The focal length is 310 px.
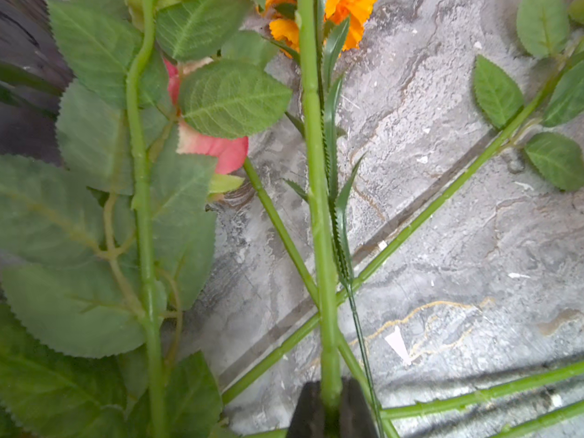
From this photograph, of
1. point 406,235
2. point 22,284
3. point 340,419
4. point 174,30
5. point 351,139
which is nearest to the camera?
point 340,419

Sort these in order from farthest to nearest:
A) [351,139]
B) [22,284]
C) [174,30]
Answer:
[351,139] > [174,30] > [22,284]

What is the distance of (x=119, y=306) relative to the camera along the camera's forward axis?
0.127m

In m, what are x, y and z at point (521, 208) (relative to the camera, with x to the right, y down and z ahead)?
(0.144, -0.006, 0.178)

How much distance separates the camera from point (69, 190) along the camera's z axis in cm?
12.3

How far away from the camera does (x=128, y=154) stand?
0.132 m

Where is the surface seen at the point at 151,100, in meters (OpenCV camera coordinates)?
(-0.057, -0.046, 0.138)

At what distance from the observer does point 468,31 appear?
203mm

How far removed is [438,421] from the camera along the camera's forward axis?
0.513 feet

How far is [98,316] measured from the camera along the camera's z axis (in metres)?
0.125

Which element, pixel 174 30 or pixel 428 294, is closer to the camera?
pixel 174 30

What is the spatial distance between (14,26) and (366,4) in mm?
155

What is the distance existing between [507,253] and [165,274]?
18.4 cm

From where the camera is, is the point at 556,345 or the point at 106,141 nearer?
the point at 106,141

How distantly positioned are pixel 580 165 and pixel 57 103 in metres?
0.285

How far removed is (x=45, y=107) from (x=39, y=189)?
4.7cm

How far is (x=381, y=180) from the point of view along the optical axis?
18.2cm

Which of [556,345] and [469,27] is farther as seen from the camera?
[469,27]

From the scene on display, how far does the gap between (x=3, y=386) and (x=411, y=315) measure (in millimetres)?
164

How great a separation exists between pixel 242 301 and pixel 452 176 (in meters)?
0.142

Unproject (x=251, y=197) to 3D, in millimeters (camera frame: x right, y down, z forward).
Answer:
(-22, -11, 181)

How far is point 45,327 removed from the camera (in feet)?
0.397

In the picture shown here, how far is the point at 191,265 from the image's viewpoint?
0.146m
